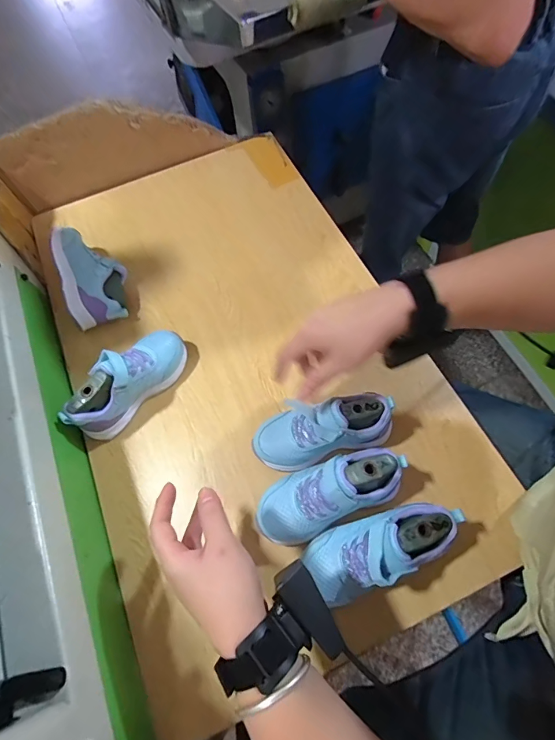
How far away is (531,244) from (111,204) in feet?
2.184

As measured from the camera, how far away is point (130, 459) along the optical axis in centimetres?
52.3

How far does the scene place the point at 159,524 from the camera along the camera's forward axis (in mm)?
361

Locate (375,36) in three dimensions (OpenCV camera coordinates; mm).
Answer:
(225, -767, 922)

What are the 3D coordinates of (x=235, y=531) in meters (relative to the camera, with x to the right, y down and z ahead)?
(-0.049, 0.190, 0.474)

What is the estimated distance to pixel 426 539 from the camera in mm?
385

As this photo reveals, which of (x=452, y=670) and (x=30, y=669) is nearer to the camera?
(x=30, y=669)

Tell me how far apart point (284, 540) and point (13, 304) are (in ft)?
1.480

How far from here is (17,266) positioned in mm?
581

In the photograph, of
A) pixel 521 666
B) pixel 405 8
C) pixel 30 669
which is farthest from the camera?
pixel 405 8

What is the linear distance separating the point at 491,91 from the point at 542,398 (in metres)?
0.999

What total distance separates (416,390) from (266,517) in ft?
0.837

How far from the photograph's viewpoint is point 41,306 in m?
0.613

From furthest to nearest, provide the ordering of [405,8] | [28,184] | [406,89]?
1. [28,184]
2. [406,89]
3. [405,8]

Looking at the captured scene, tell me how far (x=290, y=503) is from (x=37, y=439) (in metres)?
0.277

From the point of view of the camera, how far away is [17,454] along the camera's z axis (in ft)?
1.308

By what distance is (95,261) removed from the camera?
1.948 ft

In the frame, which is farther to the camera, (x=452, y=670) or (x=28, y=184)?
(x=28, y=184)

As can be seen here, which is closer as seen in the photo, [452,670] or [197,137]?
[452,670]

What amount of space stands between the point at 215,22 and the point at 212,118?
2.476ft

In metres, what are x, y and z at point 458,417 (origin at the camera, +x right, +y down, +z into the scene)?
(0.232, 0.060, 0.515)

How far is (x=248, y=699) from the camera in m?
0.276

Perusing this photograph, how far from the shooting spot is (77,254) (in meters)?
0.585
